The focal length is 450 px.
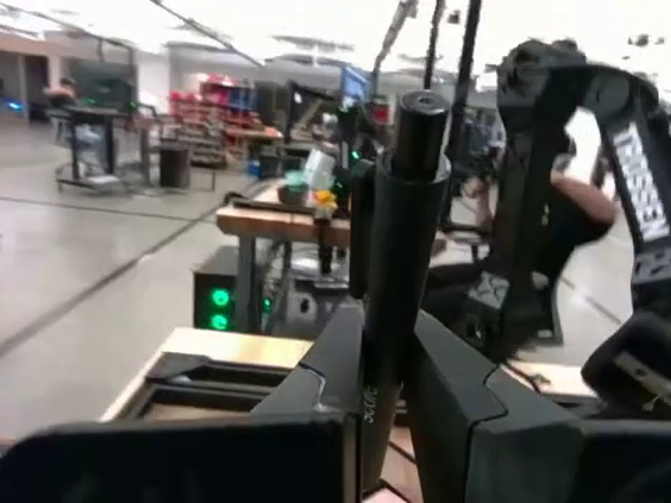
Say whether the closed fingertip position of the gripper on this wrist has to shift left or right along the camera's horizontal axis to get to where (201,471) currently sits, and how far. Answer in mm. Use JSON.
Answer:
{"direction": "left", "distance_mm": 25}

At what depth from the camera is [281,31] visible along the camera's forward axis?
499.5 centimetres

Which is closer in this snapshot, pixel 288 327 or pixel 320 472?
pixel 320 472

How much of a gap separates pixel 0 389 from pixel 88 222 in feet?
8.868

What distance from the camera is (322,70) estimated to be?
513.6cm

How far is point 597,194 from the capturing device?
455 millimetres

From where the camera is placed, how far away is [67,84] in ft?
16.456

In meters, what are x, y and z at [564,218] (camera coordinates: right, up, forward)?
(0.242, 0.035, 0.468)

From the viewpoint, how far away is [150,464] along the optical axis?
35 millimetres

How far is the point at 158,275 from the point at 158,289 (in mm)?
265

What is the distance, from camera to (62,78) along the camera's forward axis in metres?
5.035

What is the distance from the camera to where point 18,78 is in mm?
5342

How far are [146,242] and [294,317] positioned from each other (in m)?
1.991

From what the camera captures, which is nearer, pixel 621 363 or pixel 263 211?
pixel 621 363

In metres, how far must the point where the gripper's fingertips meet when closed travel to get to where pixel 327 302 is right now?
2.516

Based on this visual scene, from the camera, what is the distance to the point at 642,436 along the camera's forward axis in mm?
33

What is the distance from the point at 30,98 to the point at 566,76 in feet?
21.125

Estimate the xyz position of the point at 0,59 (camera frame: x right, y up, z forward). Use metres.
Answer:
(-3.795, 2.183, 5.268)

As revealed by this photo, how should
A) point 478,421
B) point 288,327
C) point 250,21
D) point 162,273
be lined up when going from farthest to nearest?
point 250,21, point 162,273, point 288,327, point 478,421

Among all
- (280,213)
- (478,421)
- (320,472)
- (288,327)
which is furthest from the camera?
(288,327)

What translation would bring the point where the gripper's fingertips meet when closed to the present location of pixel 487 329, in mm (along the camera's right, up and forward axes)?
(140, -59, 345)

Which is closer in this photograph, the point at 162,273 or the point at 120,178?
the point at 162,273

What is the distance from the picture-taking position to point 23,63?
5266 millimetres

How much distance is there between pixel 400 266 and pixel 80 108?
5.894 meters

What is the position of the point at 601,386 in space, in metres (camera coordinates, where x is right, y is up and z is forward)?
(0.189, -0.096, 0.310)

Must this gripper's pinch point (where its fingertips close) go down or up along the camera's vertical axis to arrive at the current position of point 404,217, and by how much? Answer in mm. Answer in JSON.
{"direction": "up", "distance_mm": 25}

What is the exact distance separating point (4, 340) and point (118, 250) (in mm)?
1443
